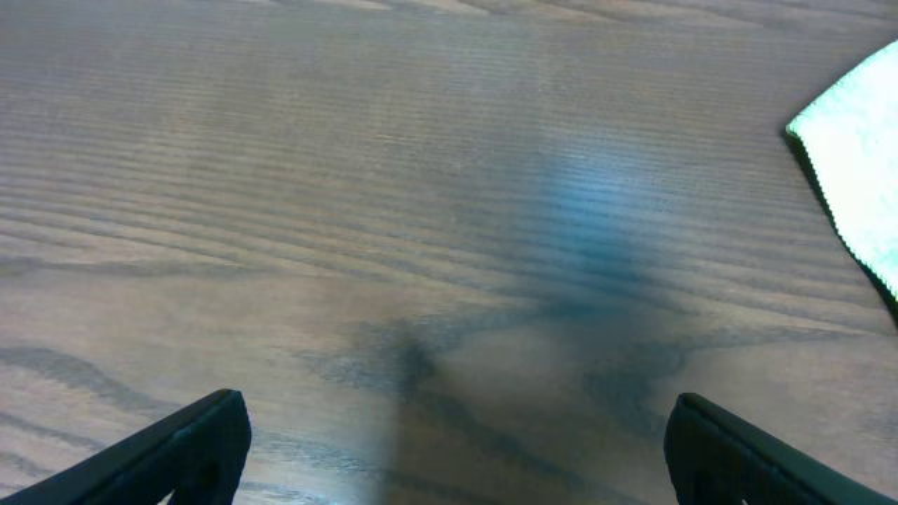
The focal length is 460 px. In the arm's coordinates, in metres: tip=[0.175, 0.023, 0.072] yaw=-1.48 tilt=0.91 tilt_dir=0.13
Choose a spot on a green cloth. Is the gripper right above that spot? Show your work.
Green cloth: at (843, 128)
Where the gripper would land: (459, 441)
Offset right in the picture ≈ 0.190 m
Offset up in the picture ≈ 0.144 m
Picture right, in the arm's axes = (cos(yaw), sin(yaw)) = (cos(-1.48), sin(-1.48)) = (0.091, -0.996)
Picture up, in the arm's axes = (-sin(yaw), cos(yaw)) = (0.996, 0.091)
Move = offset right × picture right + offset up × picture up = 0.190 × (0.091, -0.996) + 0.144 × (0.996, 0.091) = (0.161, -0.176) m
Target = tip + move = (0.175, 0.023) + (0.161, -0.176) = (0.336, -0.153) m
Length of the move = √(0.161² + (-0.176)²) = 0.239 m
Lined up (within 0.02 m)? 0.239 ≥ 0.02, so no
